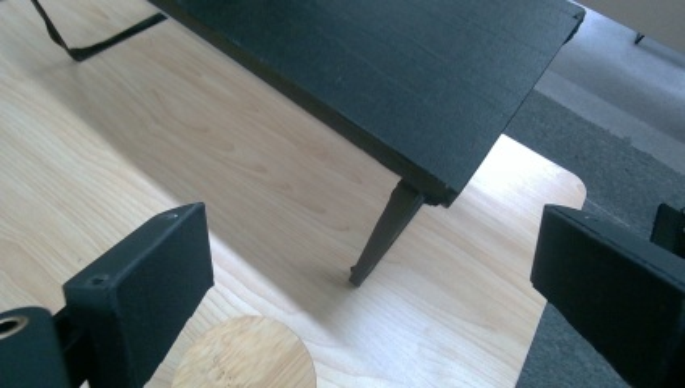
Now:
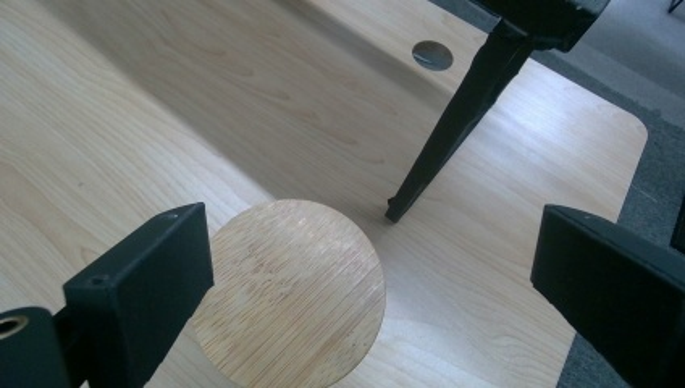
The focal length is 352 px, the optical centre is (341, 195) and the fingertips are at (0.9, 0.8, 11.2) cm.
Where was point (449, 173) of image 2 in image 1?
[408, 237]
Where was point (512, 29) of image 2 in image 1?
[411, 185]
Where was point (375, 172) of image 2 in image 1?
[341, 238]
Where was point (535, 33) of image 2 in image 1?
[423, 192]
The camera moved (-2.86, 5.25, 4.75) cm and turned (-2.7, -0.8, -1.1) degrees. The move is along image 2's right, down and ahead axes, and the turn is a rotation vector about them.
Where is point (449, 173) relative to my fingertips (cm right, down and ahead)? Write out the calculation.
Same point in image 1: (408, 237)
Lens distortion: small
Corrected for the turn = (408, 237) rotated by (2.7, 0.8, 1.1) degrees = (412, 222)
Disparity in y = 222 − 173 = 49 px
Pixels from centre = 222 − 195 = 27 px
Depth = (focal length × move down − pixels from centre × move ahead) / disparity = (352 × 5.25 − 27 × 4.75) / 49 = (1848 − 128.25) / 49 = 1719.75 / 49 = 35.1 cm
Right of the camera = (x − centre x) × depth / focal length = (449 − 341) × 35.1 / 352 = 10.8 cm
Down from the camera = (y − centre y) × depth / focal length = (173 − 195) × 35.1 / 352 = -2.2 cm
Offset = (right, down, depth) − fingertips = (10.8, -2.2, 35.1) − (0.9, 0.8, 11.2) = (9.9, -3.0, 23.9) cm
If I closed now, would that point be between the fingertips? no
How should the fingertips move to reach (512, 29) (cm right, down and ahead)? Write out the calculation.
Same point in image 1: (411, 185)
Lens distortion: small
Corrected for the turn = (411, 185) rotated by (2.7, 0.8, 1.1) degrees = (417, 170)
Disparity in y = 170 − 29 = 141 px
Pixels from centre = 170 − 195 = -25 px
Depth = (focal length × move down − pixels from centre × move ahead) / disparity = (352 × 5.25 − (-25) × 4.75) / 141 = (1848 − (-118.75)) / 141 = 1966.75 / 141 = 13.9 cm
Right of the camera = (x − centre x) × depth / focal length = (512 − 341) × 13.9 / 352 = 6.8 cm
Down from the camera = (y − centre y) × depth / focal length = (29 − 195) × 13.9 / 352 = -6.6 cm
Offset = (right, down, depth) − fingertips = (6.8, -6.6, 13.9) − (0.9, 0.8, 11.2) = (5.9, -7.4, 2.7) cm
If I closed now, would that point be between the fingertips? no
